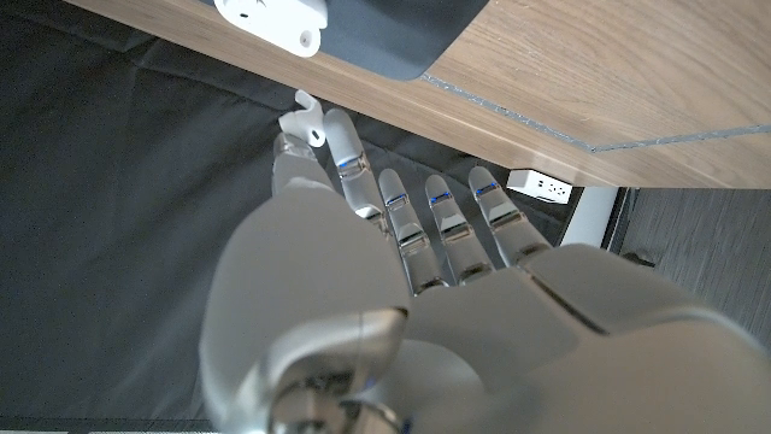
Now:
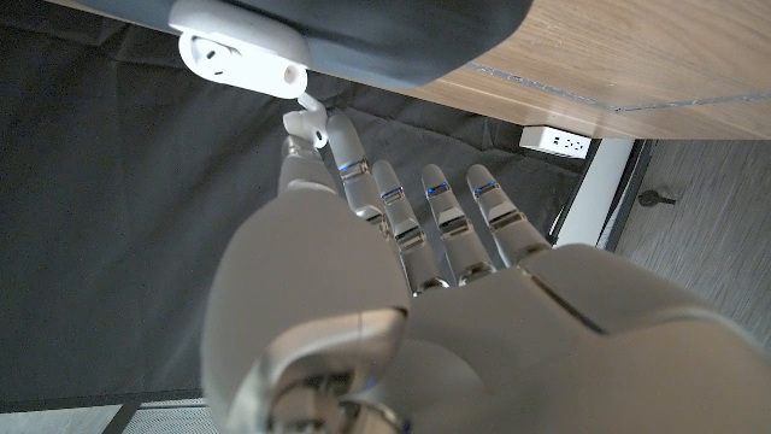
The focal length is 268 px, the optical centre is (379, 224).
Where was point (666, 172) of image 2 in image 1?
[644, 236]
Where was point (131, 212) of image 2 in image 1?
[119, 210]
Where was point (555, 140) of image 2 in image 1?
[540, 183]
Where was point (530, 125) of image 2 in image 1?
[517, 169]
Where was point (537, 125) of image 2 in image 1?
[523, 169]
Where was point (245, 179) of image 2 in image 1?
[241, 189]
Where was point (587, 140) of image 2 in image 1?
[569, 187]
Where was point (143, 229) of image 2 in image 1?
[128, 228]
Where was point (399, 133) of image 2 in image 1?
[394, 163]
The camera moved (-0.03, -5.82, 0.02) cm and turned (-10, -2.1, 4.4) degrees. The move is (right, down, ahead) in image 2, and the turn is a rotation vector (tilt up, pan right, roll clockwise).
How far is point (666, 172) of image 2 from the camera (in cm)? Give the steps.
In image 1: (644, 236)
Lens distortion: small
With the camera's turn undone = (644, 236) rotated by (10, 2.1, -4.4) degrees = (667, 167)
Parallax in y = 167 - 172 = -5 px, too small to triangulate
Depth ≈ 144.7 cm
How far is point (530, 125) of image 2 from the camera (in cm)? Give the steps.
In image 1: (517, 169)
Lens distortion: small, but non-square pixels can throw off triangulation
Depth ≈ 65.3 cm
